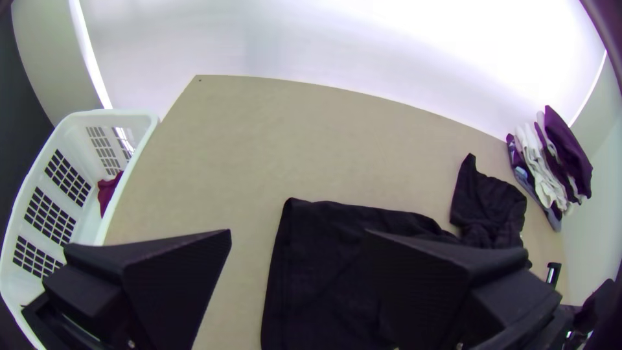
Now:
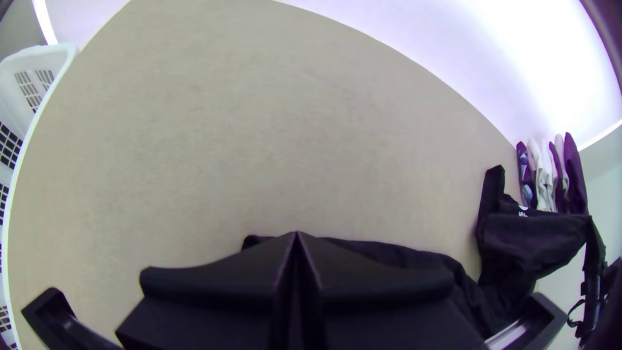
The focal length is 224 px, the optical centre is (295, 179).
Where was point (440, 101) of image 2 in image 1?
[410, 122]
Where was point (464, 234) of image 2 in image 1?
[441, 205]
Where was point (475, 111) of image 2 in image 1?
[449, 121]
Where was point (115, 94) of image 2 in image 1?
[202, 142]
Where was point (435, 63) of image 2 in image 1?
[406, 95]
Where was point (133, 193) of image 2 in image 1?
[223, 188]
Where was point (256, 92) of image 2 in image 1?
[283, 138]
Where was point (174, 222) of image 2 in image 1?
[247, 199]
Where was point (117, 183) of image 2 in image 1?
[212, 184]
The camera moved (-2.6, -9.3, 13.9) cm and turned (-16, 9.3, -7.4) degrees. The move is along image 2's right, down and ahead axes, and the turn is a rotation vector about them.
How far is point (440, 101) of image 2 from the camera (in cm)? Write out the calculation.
In image 1: (410, 122)
Lens distortion: too large to triangulate
Depth ≈ 28.5 cm
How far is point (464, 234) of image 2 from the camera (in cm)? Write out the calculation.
In image 1: (441, 205)
Lens distortion: too large to triangulate
Depth ≈ 22.0 cm
